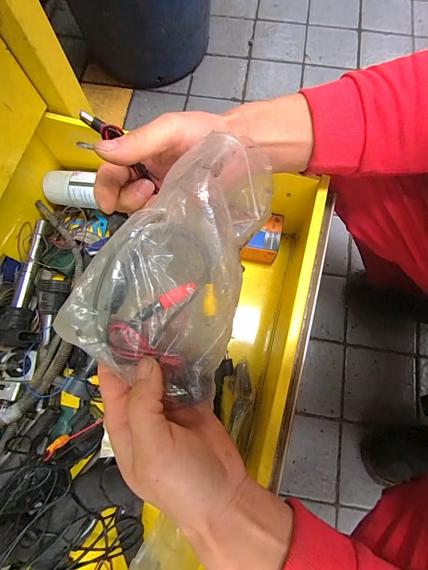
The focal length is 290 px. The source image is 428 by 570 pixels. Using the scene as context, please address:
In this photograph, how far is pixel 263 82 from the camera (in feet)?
2.770

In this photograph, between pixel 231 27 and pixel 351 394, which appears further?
pixel 231 27

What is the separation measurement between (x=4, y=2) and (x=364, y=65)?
0.961 m

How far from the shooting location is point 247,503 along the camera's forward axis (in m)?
0.209

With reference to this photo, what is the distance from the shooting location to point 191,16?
71.2 cm

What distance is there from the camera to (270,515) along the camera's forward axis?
0.692ft

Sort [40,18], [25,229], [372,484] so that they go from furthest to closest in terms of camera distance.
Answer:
[372,484], [25,229], [40,18]

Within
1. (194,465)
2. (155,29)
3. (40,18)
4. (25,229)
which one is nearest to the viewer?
(194,465)

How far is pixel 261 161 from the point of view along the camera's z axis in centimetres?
23.4

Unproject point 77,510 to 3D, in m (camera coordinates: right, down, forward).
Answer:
(-0.146, 0.241, 0.312)

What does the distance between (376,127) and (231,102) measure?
2.218 ft

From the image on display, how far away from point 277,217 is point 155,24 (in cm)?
60.7

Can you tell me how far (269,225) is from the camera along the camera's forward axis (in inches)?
16.89

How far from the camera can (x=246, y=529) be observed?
0.645ft

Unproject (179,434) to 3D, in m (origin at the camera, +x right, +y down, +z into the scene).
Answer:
(-0.022, 0.096, 0.188)

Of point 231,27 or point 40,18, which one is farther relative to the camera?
point 231,27

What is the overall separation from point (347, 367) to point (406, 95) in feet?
1.742

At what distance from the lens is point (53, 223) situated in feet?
1.439

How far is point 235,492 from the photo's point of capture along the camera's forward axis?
20.9 centimetres

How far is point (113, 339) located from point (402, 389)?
669mm

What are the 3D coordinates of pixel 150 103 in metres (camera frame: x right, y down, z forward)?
(-0.179, -0.511, 0.822)

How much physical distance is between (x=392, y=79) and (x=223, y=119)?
6.64 inches

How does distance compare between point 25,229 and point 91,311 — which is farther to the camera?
point 25,229
